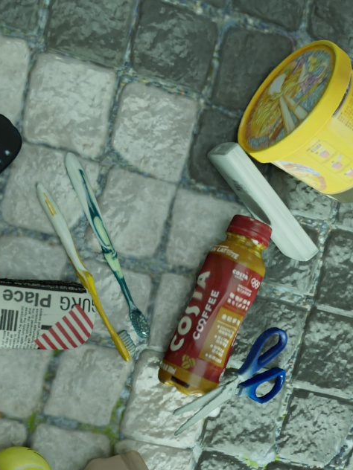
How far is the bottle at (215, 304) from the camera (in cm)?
64.7
